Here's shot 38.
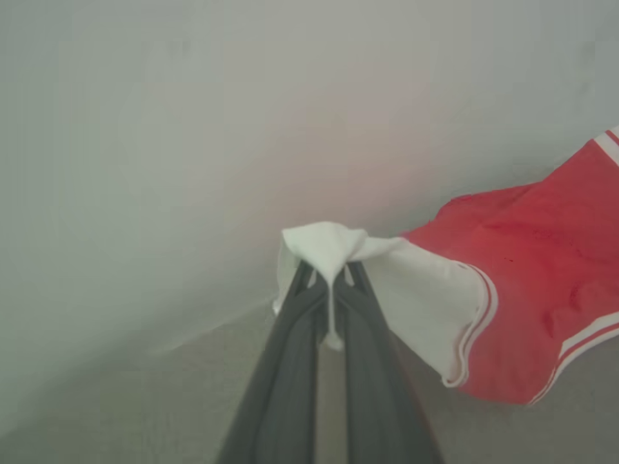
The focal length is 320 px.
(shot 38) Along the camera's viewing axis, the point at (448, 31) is 38.5 cm out.
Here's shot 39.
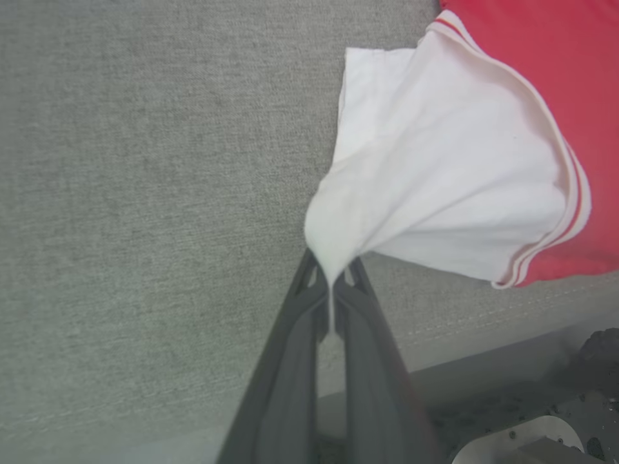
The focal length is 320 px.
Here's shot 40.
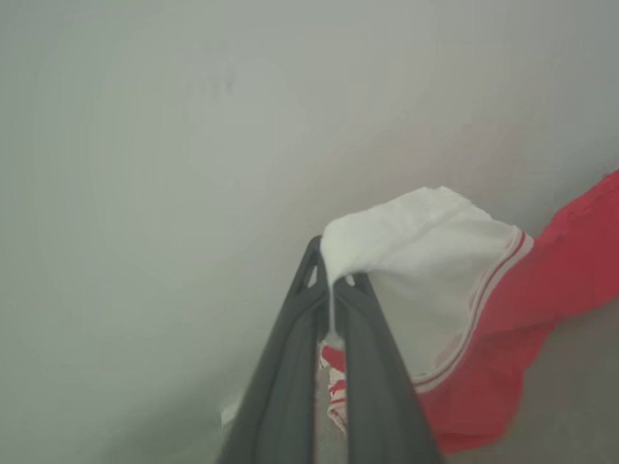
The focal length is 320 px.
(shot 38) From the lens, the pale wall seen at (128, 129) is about 36.9 cm away.
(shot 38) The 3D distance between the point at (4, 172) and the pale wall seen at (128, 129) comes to 13.8 cm.
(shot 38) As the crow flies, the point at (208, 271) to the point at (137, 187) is 16.2 cm.
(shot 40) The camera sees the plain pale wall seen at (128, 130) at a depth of 31.1 cm.
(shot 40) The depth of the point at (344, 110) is 32.5 cm.
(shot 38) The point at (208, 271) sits 50.9 cm from the camera.
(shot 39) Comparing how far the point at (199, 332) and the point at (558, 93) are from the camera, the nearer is the point at (199, 332).
